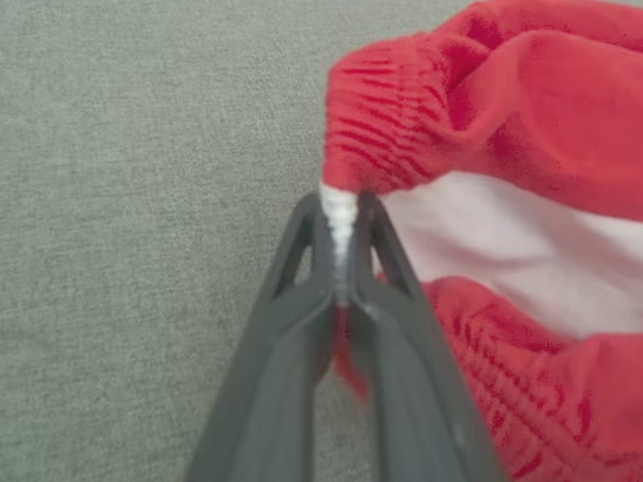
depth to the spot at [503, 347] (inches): 4.8
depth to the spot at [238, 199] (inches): 7.3
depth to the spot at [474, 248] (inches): 5.1
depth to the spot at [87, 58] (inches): 8.4
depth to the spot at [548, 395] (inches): 4.6
